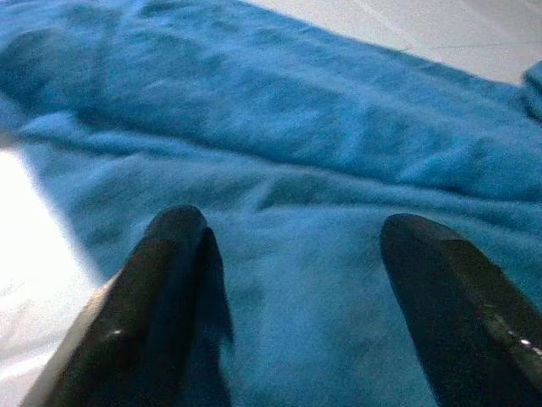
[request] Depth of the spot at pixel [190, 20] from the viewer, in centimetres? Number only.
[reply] 17.2
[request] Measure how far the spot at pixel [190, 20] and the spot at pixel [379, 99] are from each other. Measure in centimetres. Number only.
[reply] 10.1
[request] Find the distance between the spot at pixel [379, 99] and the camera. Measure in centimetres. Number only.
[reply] 15.1
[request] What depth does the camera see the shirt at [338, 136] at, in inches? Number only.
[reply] 5.5
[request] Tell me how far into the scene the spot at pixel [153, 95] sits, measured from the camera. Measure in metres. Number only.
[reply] 0.138
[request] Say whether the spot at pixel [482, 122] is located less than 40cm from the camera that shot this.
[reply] yes
